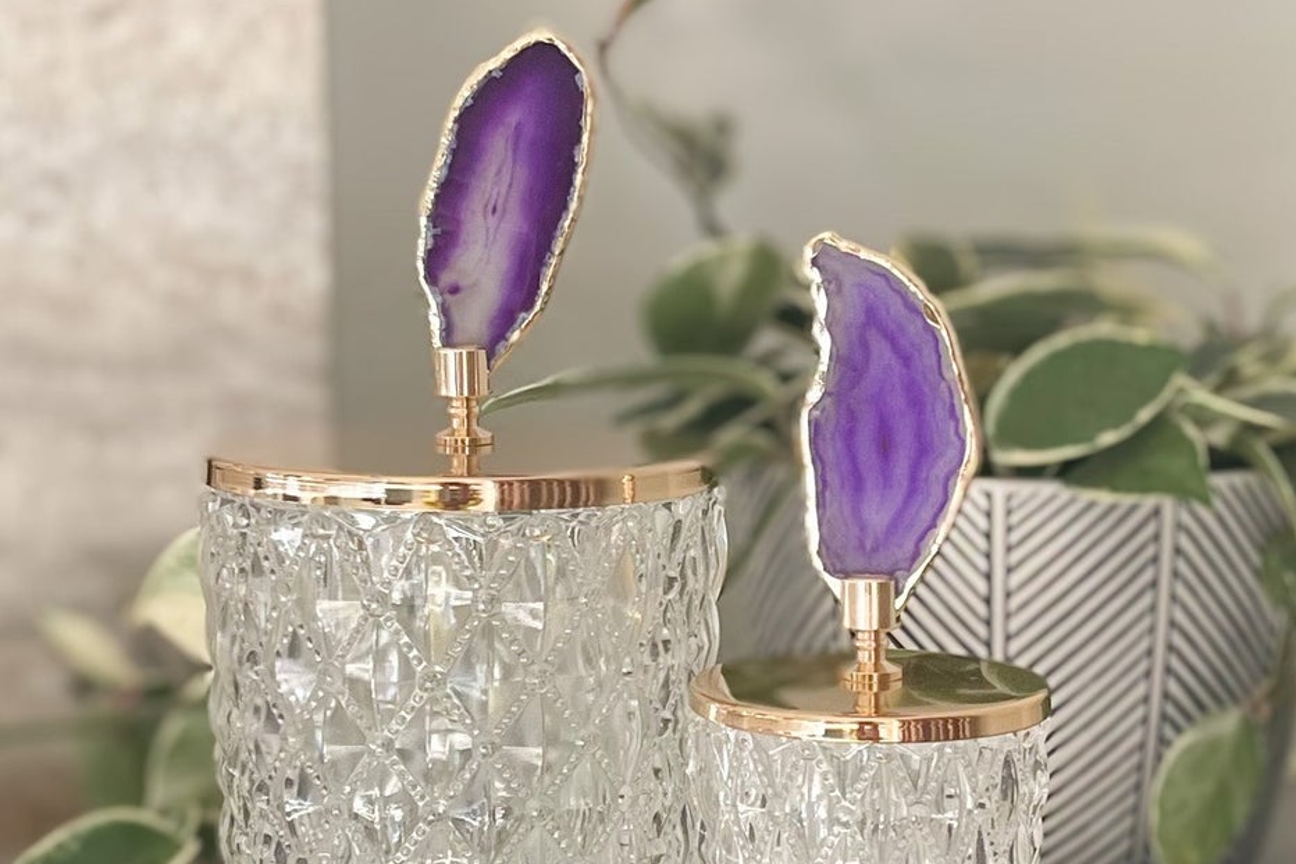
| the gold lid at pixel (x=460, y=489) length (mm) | 85 |
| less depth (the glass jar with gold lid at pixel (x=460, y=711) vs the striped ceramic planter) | glass jar with gold lid |
